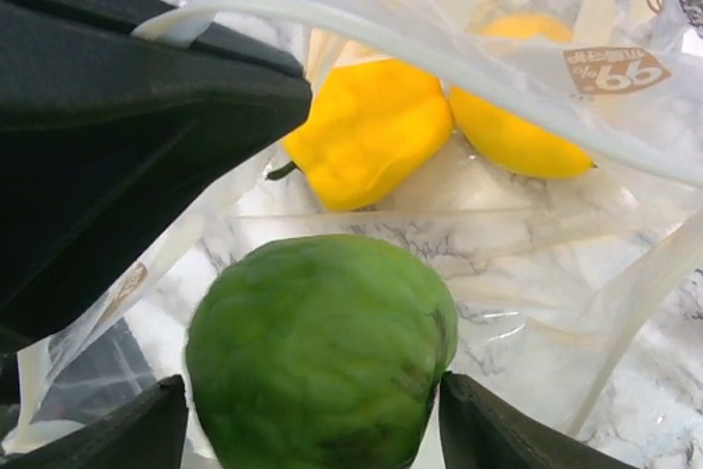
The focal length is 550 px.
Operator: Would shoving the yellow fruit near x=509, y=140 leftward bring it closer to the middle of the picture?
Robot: Yes.
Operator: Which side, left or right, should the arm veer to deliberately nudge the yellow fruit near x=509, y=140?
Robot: Right.
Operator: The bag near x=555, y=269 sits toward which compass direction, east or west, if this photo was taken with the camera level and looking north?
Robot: East.
